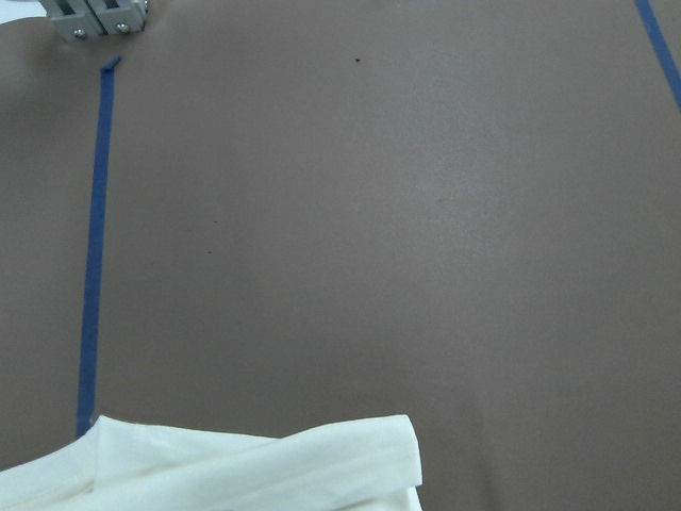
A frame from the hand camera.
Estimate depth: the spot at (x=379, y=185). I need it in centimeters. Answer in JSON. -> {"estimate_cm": 32}
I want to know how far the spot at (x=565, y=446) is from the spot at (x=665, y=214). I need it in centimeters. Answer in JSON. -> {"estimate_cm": 16}
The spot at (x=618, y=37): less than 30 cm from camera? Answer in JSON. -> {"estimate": false}
